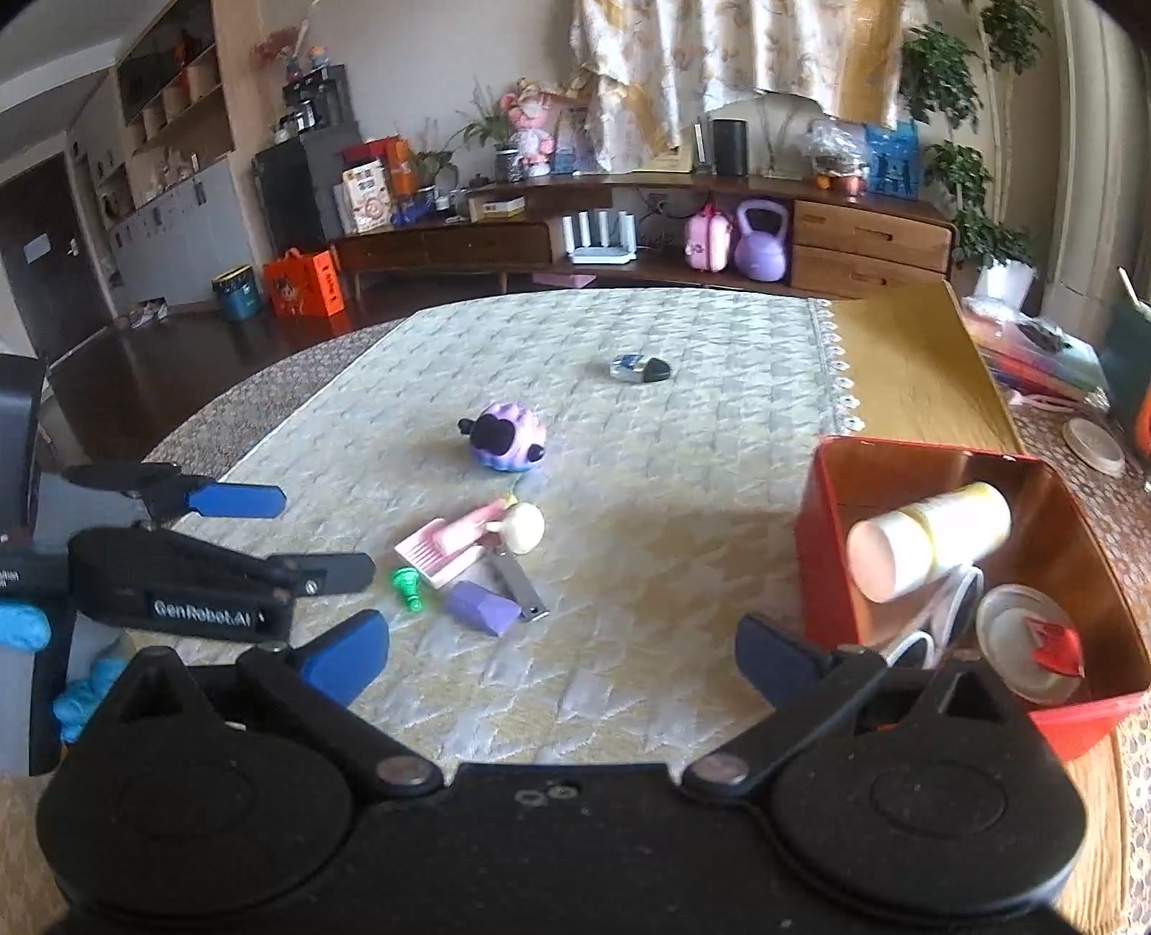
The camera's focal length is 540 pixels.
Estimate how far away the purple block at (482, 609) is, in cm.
29.2
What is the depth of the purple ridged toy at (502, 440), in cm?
37.2
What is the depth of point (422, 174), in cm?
210.4
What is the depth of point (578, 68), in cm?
148.0
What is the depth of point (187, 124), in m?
2.19
